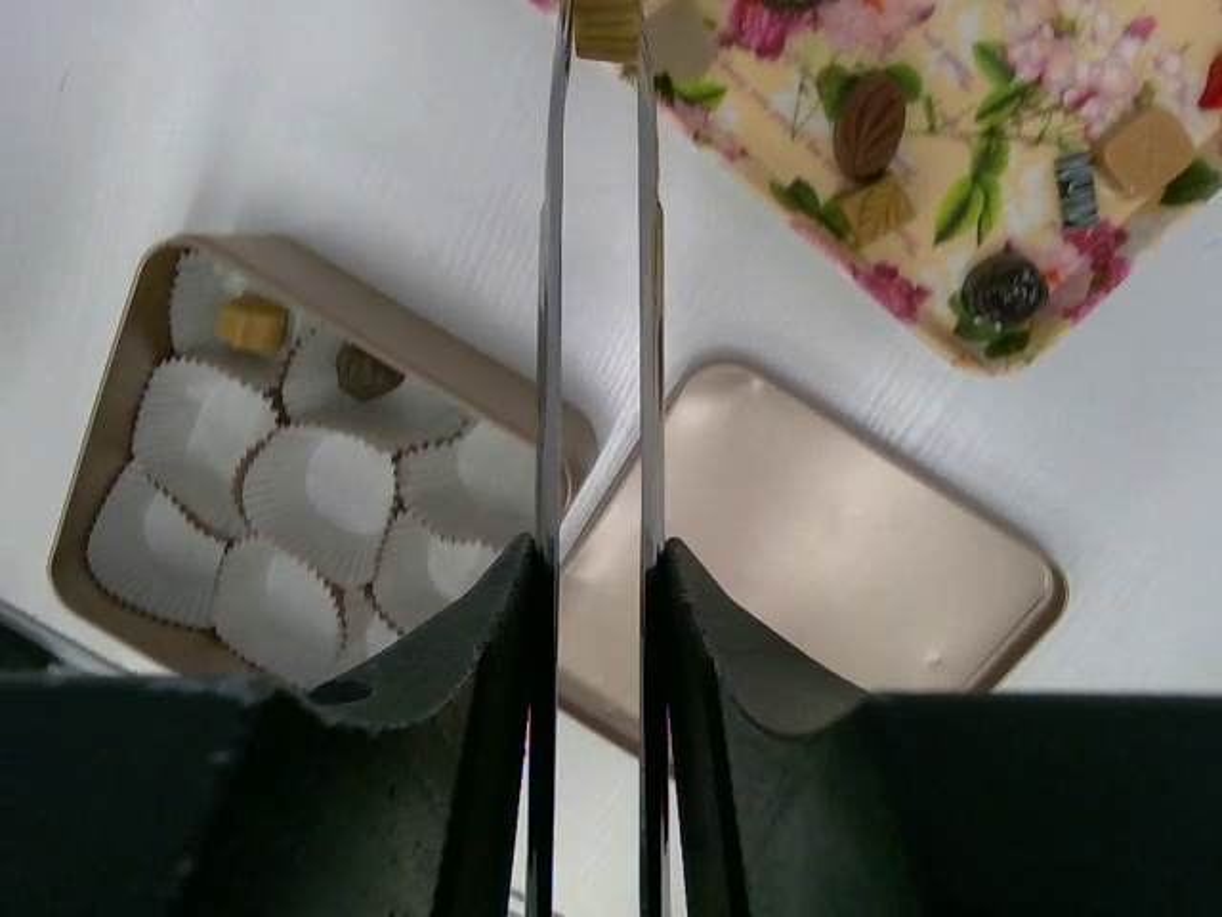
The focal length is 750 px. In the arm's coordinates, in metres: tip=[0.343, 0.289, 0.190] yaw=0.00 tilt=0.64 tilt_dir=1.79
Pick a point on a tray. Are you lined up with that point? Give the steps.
Tray: at (881, 574)
Spot straight below the gripper: (672, 399)
Gap right in the image ~ 0.092 m
Gap up in the image ~ -0.073 m
Image right, in the arm's axes = (cos(yaw), sin(yaw)) = (cos(0.00), sin(0.00)) = (1.000, 0.000)
Image up, in the arm's axes = (-sin(yaw), cos(yaw)) = (0.000, 1.000)
Move = gap right * image right + gap up * image up = 0.092 * (1.000, 0.000) + (-0.073) * (0.000, 1.000) = (0.092, -0.073) m
Target = tip + move = (0.343, 0.289) + (0.092, -0.073) = (0.435, 0.216) m
Length of the move = sqrt(0.092**2 + (-0.073)**2) = 0.117 m
Lined up (within 0.02 m)? 0.117 >= 0.02, so no
